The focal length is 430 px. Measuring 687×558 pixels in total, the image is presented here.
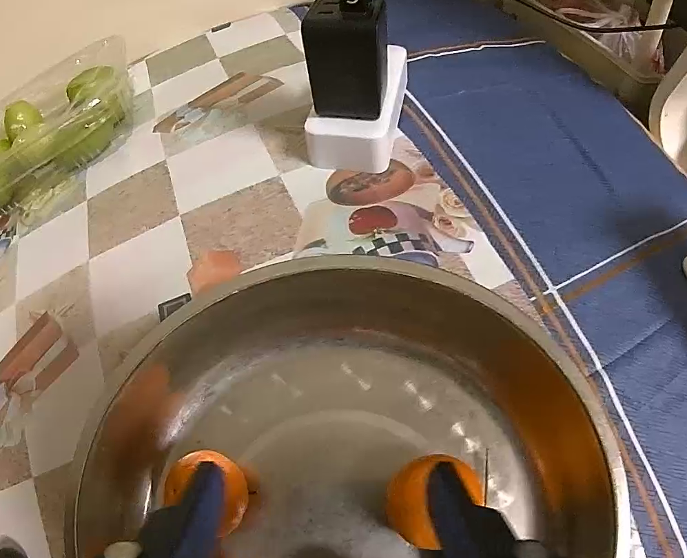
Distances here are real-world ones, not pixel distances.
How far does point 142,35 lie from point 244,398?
39.1cm

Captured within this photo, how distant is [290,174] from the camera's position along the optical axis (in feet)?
0.84

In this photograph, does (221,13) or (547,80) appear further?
(221,13)

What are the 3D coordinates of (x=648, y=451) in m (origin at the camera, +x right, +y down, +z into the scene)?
(0.155, 0.076, 0.157)

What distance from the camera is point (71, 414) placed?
18.6cm

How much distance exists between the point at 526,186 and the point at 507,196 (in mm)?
18

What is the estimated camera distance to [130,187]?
266 mm

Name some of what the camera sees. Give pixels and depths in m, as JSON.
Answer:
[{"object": "steel bowl", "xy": [592, 439], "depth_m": 0.137}]

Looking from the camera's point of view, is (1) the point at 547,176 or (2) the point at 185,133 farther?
(2) the point at 185,133

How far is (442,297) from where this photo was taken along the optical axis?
175 millimetres

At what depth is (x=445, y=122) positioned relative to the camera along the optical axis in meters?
0.27

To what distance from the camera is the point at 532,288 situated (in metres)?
0.20

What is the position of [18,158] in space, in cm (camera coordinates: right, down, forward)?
(-23.9, -10.6, 24.2)

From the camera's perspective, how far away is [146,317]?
21.1 cm

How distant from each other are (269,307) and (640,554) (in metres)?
0.21

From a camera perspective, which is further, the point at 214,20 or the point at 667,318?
the point at 214,20

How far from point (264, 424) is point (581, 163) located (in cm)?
25.8

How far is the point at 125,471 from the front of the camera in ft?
0.51
